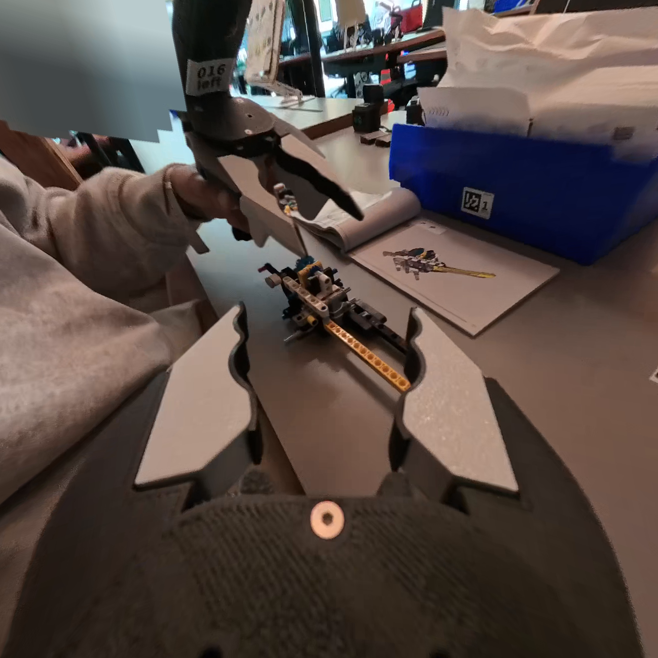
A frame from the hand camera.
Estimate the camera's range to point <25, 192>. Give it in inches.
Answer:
11.3 inches.
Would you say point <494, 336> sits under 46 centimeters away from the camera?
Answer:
Yes
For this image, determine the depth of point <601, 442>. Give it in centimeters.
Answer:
Close to 16.9 centimeters.
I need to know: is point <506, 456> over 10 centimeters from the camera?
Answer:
No
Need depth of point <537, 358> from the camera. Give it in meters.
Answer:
0.214 meters from the camera.
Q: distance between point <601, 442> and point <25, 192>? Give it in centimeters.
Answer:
54.1 centimeters
